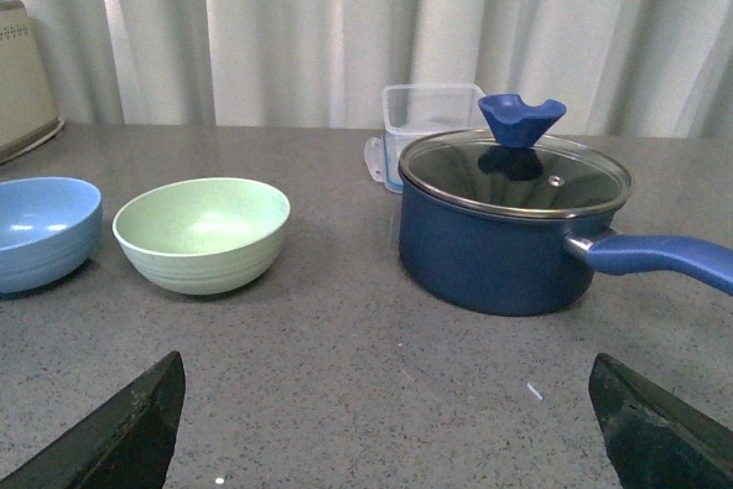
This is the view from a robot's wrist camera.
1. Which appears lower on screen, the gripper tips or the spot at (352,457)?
The spot at (352,457) is lower in the image.
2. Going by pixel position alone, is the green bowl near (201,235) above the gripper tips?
Yes.
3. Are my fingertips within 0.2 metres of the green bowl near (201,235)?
No
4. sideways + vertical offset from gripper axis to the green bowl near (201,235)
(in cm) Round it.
It's 13 centimetres left and 13 centimetres down.
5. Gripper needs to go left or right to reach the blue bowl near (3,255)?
My answer: left.
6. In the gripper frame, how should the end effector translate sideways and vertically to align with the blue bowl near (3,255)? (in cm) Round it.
The gripper should go 24 centimetres left and 10 centimetres down.
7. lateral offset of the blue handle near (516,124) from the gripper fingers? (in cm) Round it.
Just about 12 centimetres right.
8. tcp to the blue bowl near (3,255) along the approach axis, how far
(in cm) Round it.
22 centimetres.
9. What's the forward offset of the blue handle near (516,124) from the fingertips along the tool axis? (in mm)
It's 267 millimetres.
